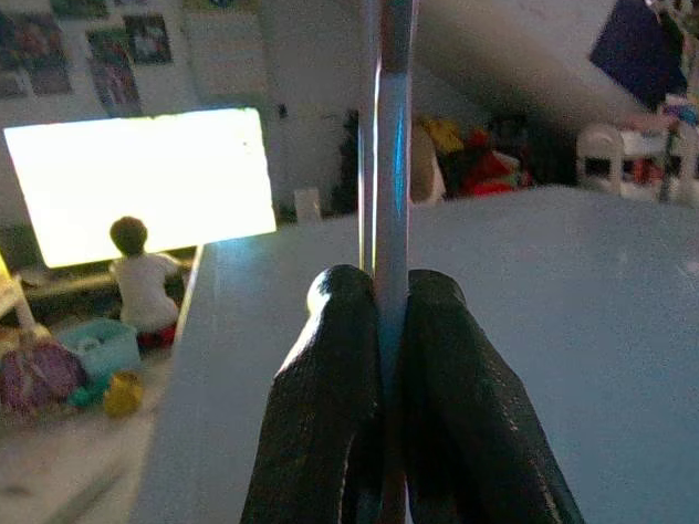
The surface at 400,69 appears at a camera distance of 8 centimetres.
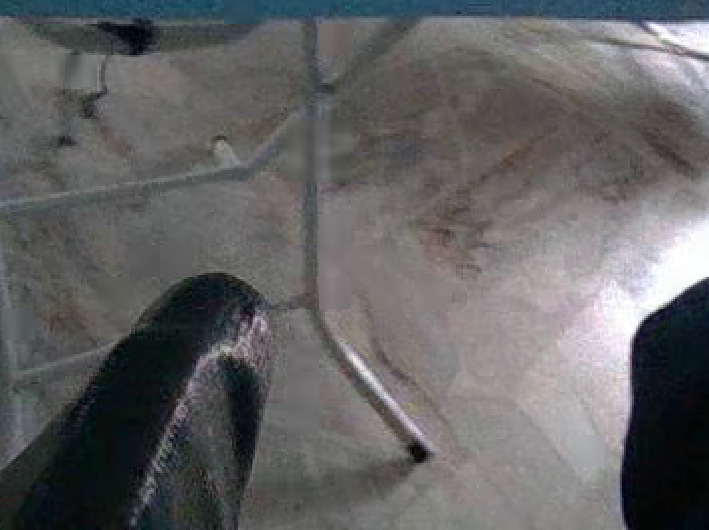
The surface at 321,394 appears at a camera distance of 100 centimetres.
